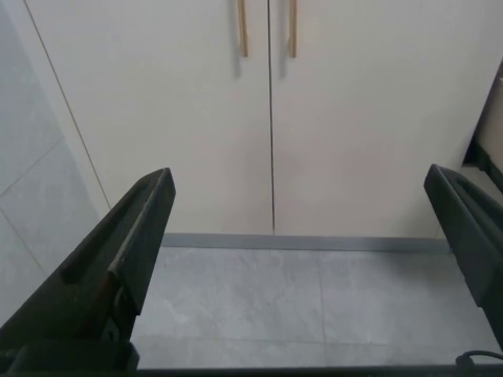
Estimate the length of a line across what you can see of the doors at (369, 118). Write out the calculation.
Real size ≈ 40.0 cm
Edge pixels: (272, 118), (478, 118)
Size in pixels = 478 - 272 = 206 px
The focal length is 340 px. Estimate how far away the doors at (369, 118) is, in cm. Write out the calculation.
Depth = focal length · real size / size in pixels = 340 · 40.0 / 206 = 66.0 cm
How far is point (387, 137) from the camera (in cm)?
68.2
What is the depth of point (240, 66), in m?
0.598
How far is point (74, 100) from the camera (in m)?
0.655
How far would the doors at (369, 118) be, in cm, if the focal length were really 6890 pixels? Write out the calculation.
Depth = focal length · real size / size in pixels = 6890 · 40.0 / 206 = 1337.9 cm
